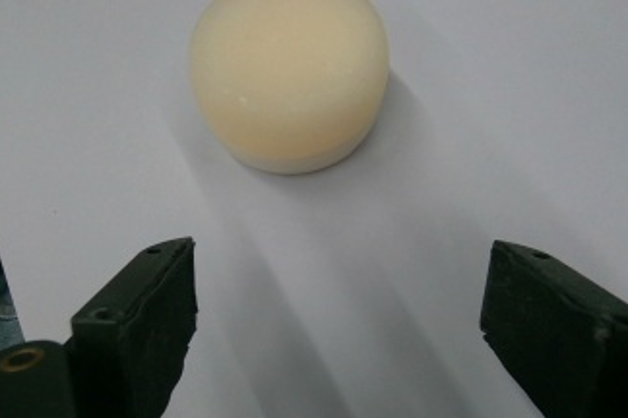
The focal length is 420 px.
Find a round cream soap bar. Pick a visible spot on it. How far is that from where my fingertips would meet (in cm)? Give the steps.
Where the fingertips would meet: at (331, 256), depth: about 11.2 cm
Round cream soap bar: at (291, 55), depth: about 12.2 cm
Ahead = object depth - fingertip depth = 12.2 - 11.2 = 1.0 cm
Right of the fingertips: about -1.1 cm
Down from the fingertips: about -5.8 cm
Total distance = sqrt(ahead^2 + right^2 + down^2) = sqrt(1.0^2 + (-1.1)^2 + (-5.8)^2) = 6.0 cm
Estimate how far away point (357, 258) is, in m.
0.137
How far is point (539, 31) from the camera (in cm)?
16.8
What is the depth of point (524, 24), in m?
0.170
